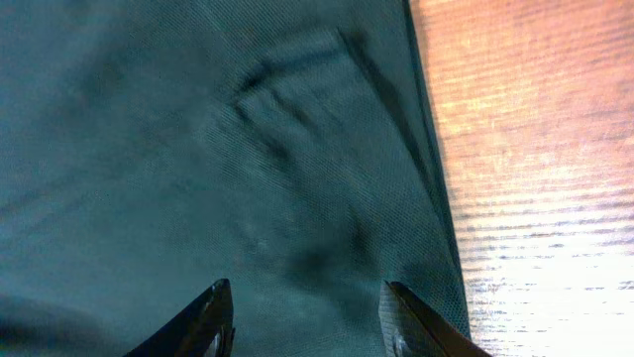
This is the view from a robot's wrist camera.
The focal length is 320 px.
Tell me how far into the scene the surface at 227,196 sits, measured from the camera. I need it in inches. A rough figure will do. Say it as you would aloud.

Five inches

Checking: how far is the shirt at 199,149 from my camera right now? I need it in inches. A rough figure will do. Say it as you would aloud.

Five inches

Pick the nearer of the surface at 389,232 and the surface at 175,298.

The surface at 389,232

How much distance separates the camera from the surface at 586,34? I need it in inches. A rough figure will do. Say it as you would aloud.

Three inches

Give the depth of the surface at 397,188 relative to the camera. I need it in inches. A rough figure will do. Say it as you would aloud.

Four inches

